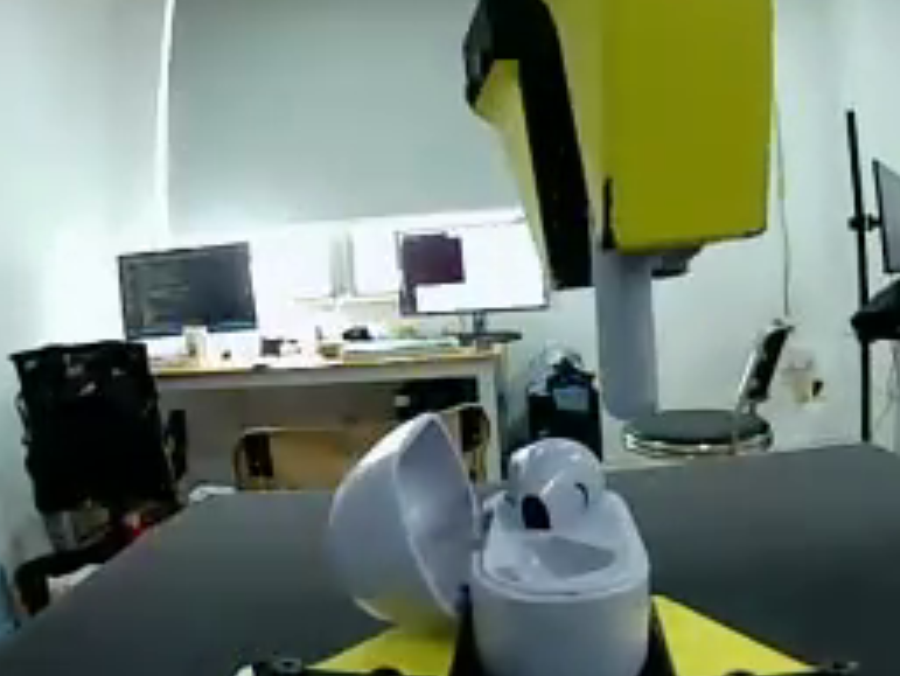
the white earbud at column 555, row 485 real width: 1.4 cm
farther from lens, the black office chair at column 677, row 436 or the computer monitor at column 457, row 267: the computer monitor
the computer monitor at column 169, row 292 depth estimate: 257.0 cm
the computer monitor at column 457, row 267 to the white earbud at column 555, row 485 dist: 260.9 cm
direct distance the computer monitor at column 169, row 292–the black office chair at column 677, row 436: 202.8 cm
